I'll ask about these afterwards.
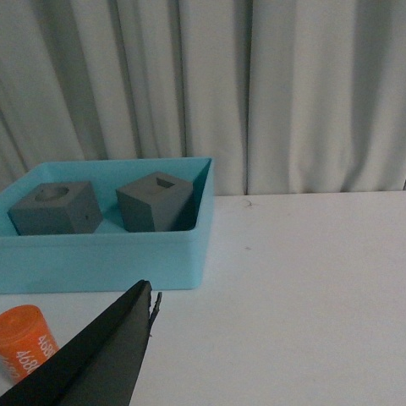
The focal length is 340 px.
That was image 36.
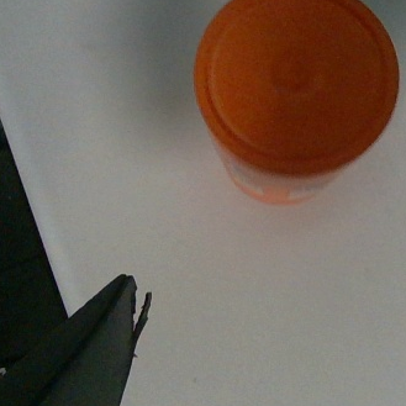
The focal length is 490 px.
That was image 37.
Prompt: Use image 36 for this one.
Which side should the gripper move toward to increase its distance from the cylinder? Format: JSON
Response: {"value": "right"}

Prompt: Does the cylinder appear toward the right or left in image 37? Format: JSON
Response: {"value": "right"}

